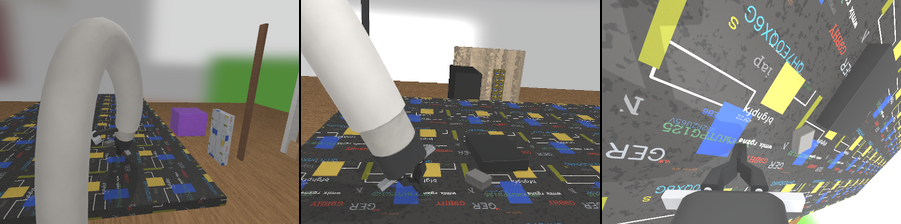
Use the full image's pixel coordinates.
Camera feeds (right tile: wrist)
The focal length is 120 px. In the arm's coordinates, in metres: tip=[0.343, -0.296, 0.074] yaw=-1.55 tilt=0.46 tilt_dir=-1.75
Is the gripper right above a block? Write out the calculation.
Block: at (802, 139)
Where the gripper would land: (737, 144)
Error right in the image ~ 0.095 m
Error up in the image ~ -0.013 m, ignoring height (the point only appears above the landing spot because of the viewpoint)
Image right, in the arm's axes = (cos(yaw), sin(yaw)) = (cos(-1.55), sin(-1.55)) = (0.021, -1.000)
Image up, in the arm's axes = (-sin(yaw), cos(yaw)) = (1.000, 0.021)
Move = error right * image right + error up * image up = 0.095 * (0.021, -1.000) + (-0.013) * (1.000, 0.021) = (-0.011, -0.095) m
Target = tip + move = (0.343, -0.296) + (-0.011, -0.095) = (0.332, -0.391) m
Length of the move = sqrt((-0.011)**2 + (-0.095)**2) = 0.096 m
Lined up (within 0.02 m)? 0.096 >= 0.02, so no
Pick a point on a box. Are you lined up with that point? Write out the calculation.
Box: at (861, 90)
Where the gripper would land: (737, 144)
Error right in the image ~ 0.174 m
Error up in the image ~ 0.056 m
Image right, in the arm's axes = (cos(yaw), sin(yaw)) = (cos(-1.55), sin(-1.55)) = (0.021, -1.000)
Image up, in the arm's axes = (-sin(yaw), cos(yaw)) = (1.000, 0.021)
Move = error right * image right + error up * image up = 0.174 * (0.021, -1.000) + 0.056 * (1.000, 0.021) = (0.060, -0.173) m
Target = tip + move = (0.343, -0.296) + (0.060, -0.173) = (0.403, -0.469) m
Length of the move = sqrt(0.060**2 + (-0.173)**2) = 0.183 m
Lined up (within 0.02 m)? 0.183 >= 0.02, so no
